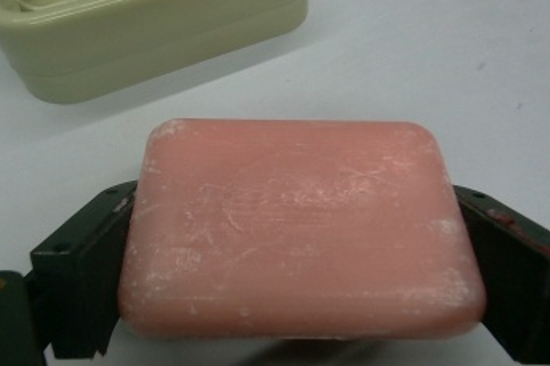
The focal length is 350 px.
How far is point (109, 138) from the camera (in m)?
0.123
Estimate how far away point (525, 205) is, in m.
0.113
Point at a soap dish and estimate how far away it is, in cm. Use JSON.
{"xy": [88, 40], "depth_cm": 11.4}
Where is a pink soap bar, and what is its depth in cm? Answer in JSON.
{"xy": [299, 237], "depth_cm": 6.9}
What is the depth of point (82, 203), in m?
0.112
